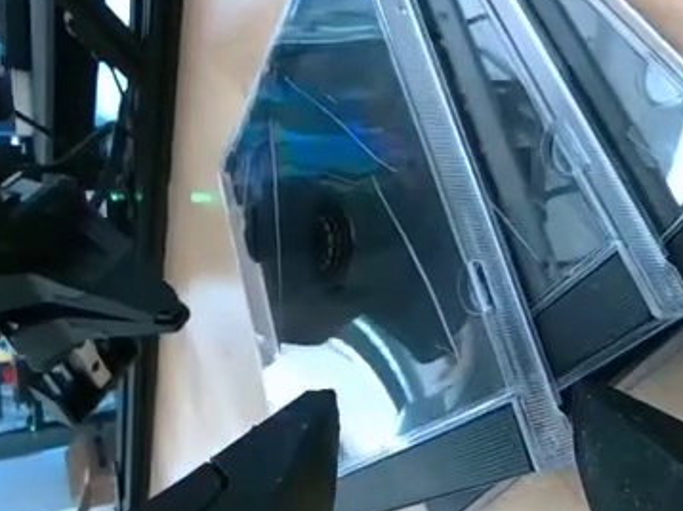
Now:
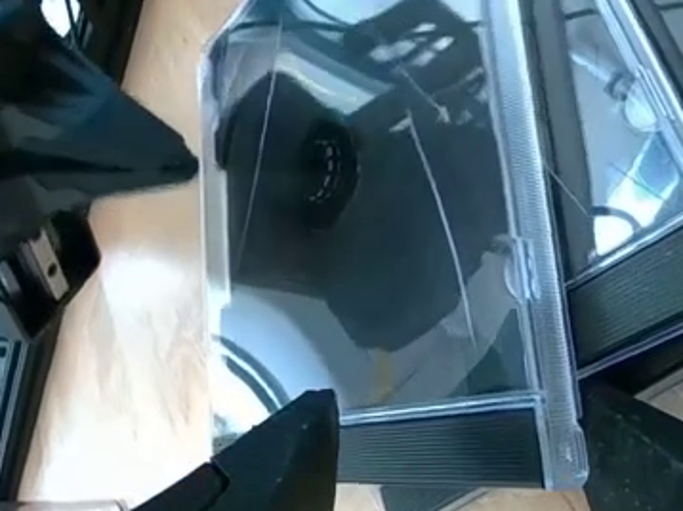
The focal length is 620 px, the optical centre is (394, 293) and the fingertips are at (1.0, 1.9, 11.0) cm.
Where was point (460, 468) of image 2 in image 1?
[472, 465]
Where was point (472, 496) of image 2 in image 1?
[497, 491]
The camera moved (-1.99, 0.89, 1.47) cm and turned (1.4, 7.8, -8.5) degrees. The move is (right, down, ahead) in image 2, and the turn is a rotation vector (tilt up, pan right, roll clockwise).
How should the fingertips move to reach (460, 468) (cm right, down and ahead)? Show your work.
In image 1: (472, 465)
Lens distortion: small
Without the rotation = (472, 465) rotated by (-1.4, -7.8, 8.5) degrees = (360, 484)
Shift in x = 360 − 460 = -100 px
Pixels from centre = 360 − 394 = -34 px
Depth = (focal length × move right − pixels from centre × move ahead) ÷ shift = (620 × (-1.99) − (-34) × 1.47) ÷ (-100) = (-1233.8 − (-49.98)) ÷ (-100) = -1183.82 ÷ (-100) = 11.8 cm
Right of the camera = (x − centre x) × depth ÷ focal length = (460 − 394) × 11.8 ÷ 620 = 1.3 cm
Down from the camera = (y − centre y) × depth ÷ focal length = (468 − 293) × 11.8 ÷ 620 = 3.3 cm
From the fingertips = (right, down, depth) − fingertips = (1.3, 3.3, 11.8) − (1.0, 1.9, 11.0) = (0.3, 1.4, 0.8) cm
Between the fingers? maybe
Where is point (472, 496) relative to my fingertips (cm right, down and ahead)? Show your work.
In image 1: (497, 491)
Lens distortion: small
Without the rotation = (497, 491) rotated by (-1.4, -7.8, 8.5) degrees = (381, 513)
Shift in x = 381 − 472 = -91 px
Pixels from centre = 381 − 394 = -13 px
Depth = (focal length × move right − pixels from centre × move ahead) ÷ shift = (620 × (-1.99) − (-13) × 1.47) ÷ (-91) = (-1233.8 − (-19.11)) ÷ (-91) = -1214.69 ÷ (-91) = 13.3 cm
Right of the camera = (x − centre x) × depth ÷ focal length = (472 − 394) × 13.3 ÷ 620 = 1.7 cm
Down from the camera = (y − centre y) × depth ÷ focal length = (496 − 293) × 13.3 ÷ 620 = 4.4 cm
From the fingertips = (right, down, depth) − fingertips = (1.7, 4.4, 13.3) − (1.0, 1.9, 11.0) = (0.7, 2.5, 2.3) cm
Between the fingers? no
